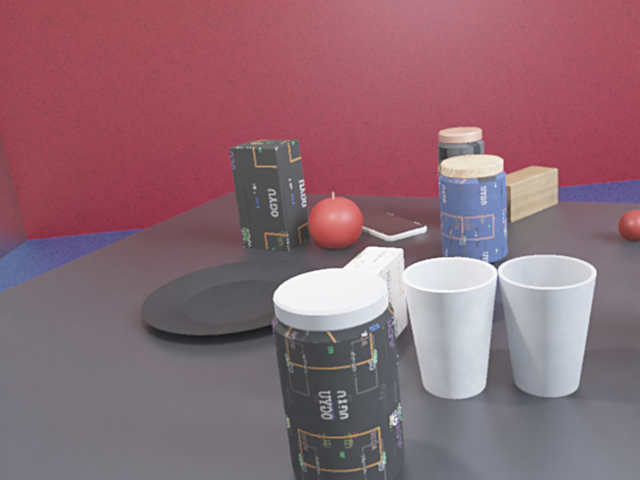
The camera sees the cup near (451, 323) at a depth of 54 cm.
The photo places the jar near (473, 208) at a depth of 83 cm.
Measured from the camera, the plate near (221, 297) is 84 cm away.
The photo places the phone near (389, 226) at a depth of 105 cm.
